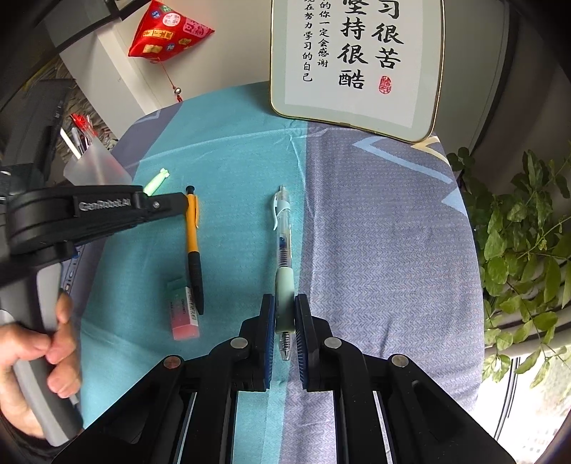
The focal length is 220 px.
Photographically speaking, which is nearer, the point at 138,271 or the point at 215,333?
the point at 215,333

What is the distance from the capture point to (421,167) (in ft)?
0.58

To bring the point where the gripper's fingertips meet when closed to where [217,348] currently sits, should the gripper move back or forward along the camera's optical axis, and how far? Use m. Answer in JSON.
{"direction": "back", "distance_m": 0.056}

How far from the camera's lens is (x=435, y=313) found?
125mm

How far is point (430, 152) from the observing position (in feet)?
0.60

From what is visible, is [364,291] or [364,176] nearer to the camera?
[364,291]

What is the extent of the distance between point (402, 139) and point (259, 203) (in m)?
0.17

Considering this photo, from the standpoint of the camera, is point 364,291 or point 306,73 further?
point 306,73

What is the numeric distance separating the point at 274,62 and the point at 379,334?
29.8 centimetres

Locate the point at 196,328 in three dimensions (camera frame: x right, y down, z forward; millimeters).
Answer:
(-66, 63, 148)

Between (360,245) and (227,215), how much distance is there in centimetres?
11.8

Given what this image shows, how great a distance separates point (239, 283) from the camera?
164 mm

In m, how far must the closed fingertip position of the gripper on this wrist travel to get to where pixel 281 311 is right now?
0.01

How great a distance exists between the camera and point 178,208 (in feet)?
0.55

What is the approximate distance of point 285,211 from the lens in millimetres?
169

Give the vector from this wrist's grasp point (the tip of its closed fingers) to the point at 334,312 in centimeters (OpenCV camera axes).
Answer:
(3.3, 1.0, 1.2)

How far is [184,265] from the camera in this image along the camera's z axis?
18.0 centimetres

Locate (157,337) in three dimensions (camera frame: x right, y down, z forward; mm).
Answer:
(-109, 80, 154)

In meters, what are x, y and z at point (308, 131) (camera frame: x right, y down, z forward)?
(0.027, -0.125, 0.222)

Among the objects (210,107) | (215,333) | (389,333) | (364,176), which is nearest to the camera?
(389,333)

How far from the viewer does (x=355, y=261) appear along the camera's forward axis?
0.15m

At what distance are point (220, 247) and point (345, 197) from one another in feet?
0.37

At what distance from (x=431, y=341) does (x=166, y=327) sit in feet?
0.67

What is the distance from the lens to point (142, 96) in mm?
490

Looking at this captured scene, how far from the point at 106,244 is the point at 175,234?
0.12 metres

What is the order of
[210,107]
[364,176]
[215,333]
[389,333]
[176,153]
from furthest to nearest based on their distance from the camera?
[210,107], [176,153], [364,176], [215,333], [389,333]

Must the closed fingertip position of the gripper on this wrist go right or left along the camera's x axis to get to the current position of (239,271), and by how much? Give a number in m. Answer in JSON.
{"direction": "left", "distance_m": 0.036}
